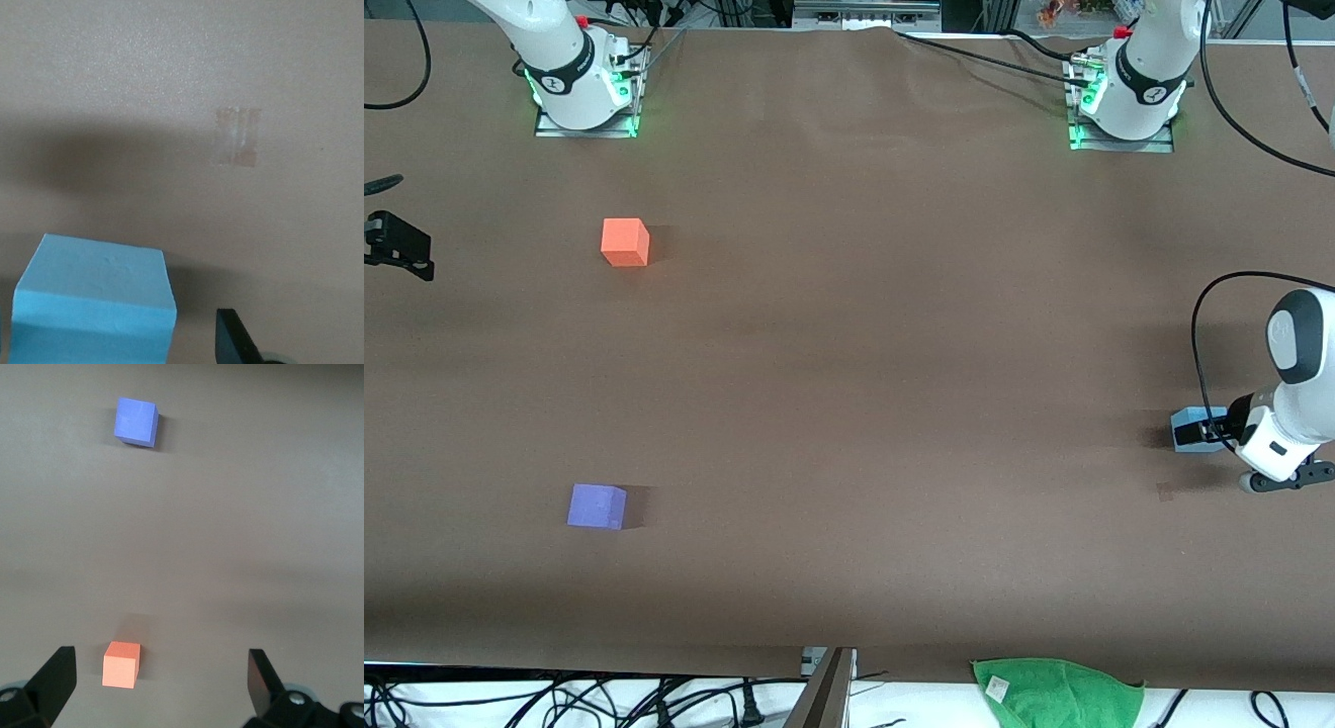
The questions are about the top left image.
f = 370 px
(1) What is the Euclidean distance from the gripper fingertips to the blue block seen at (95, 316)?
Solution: 3.1 cm
